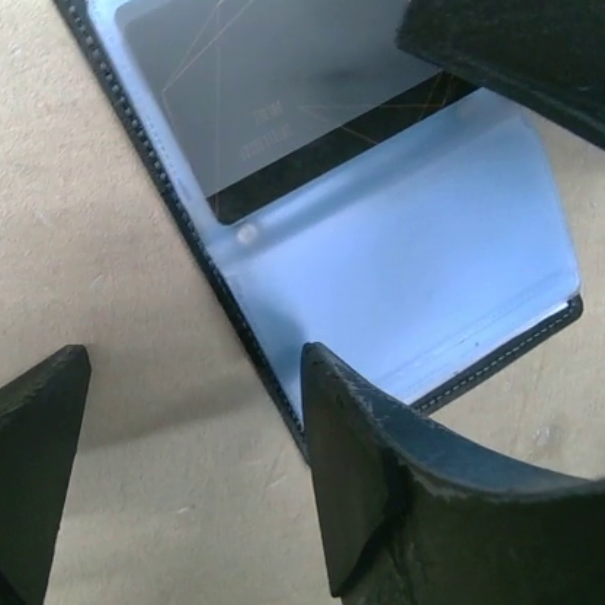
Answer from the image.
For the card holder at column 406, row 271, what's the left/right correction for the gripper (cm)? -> 6.2 cm to the right
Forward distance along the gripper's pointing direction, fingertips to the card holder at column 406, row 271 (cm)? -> 2.8 cm
